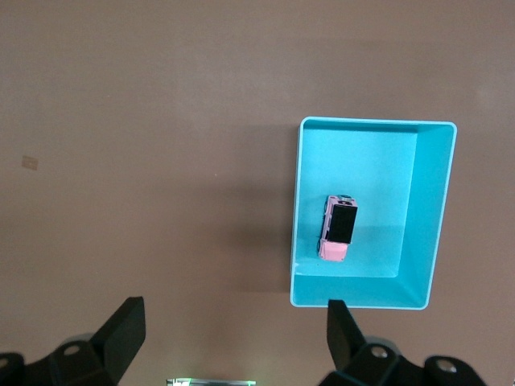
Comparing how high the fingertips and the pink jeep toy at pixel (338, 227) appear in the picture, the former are lower.
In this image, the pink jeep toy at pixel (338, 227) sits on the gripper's right.
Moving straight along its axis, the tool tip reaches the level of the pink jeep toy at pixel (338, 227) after 383 mm.
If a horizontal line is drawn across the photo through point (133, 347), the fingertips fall above it.
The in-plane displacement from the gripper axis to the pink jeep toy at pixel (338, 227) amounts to 154 mm to the right and 45 mm down.
